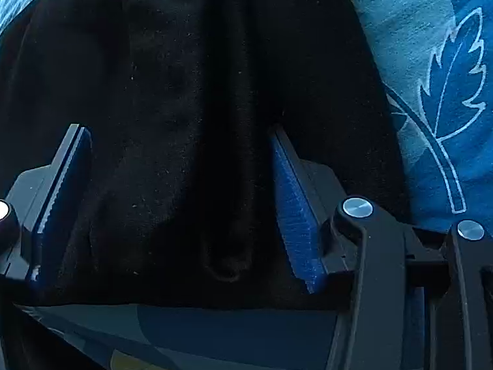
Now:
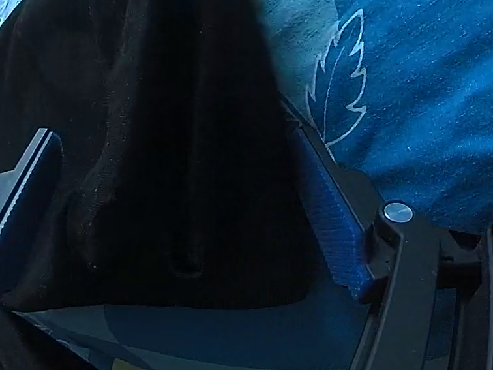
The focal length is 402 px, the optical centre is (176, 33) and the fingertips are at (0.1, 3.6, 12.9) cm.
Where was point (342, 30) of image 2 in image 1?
[459, 26]
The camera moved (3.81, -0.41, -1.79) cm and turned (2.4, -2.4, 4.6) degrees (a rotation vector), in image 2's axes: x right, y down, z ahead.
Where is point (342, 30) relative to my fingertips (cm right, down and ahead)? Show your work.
Same point in image 1: (459, 26)
Lens distortion: too large to triangulate
Depth ≈ 11.1 cm
Right of the camera ≈ 4.9 cm
Down from the camera ≈ -0.1 cm
Offset = (right, down, depth) − fingertips = (4.9, -0.1, 11.1) − (0.1, 3.6, 12.9) = (4.8, -3.7, -1.8) cm
Between the fingers? no
